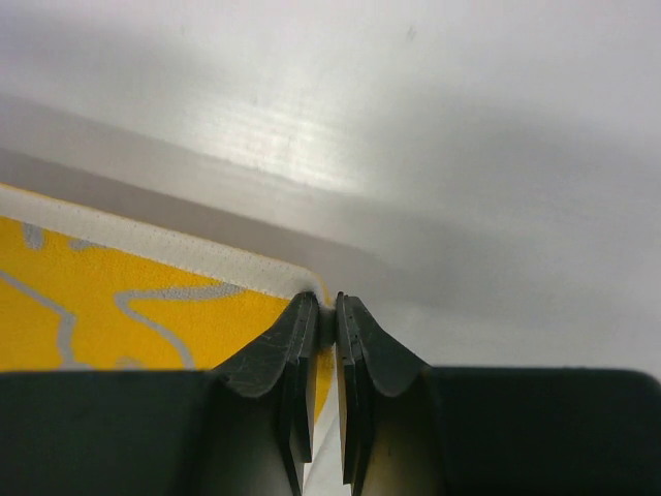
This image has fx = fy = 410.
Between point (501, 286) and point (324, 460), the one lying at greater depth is point (324, 460).
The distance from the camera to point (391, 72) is 169 mm.
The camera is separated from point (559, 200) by 174 mm.
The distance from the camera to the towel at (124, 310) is 171 mm.
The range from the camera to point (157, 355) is 177 mm.
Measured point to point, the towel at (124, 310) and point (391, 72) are 150 mm apart.
